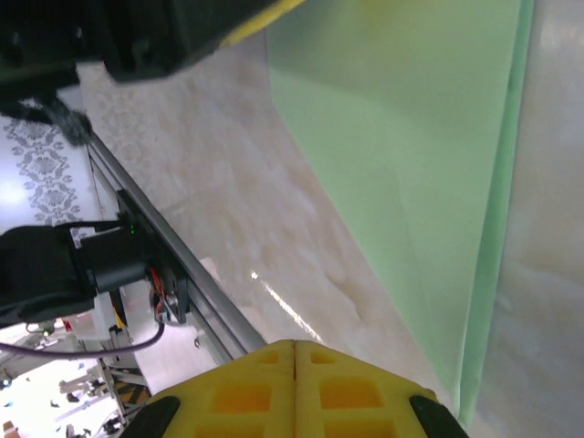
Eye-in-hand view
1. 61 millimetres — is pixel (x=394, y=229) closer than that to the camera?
no
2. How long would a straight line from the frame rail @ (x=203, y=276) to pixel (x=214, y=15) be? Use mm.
247 millimetres
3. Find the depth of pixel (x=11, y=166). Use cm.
55.0 centimetres
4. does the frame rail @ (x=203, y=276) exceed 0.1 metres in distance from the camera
yes
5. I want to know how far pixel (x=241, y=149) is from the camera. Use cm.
18.8 centimetres
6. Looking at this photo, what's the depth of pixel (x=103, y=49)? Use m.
0.082 metres
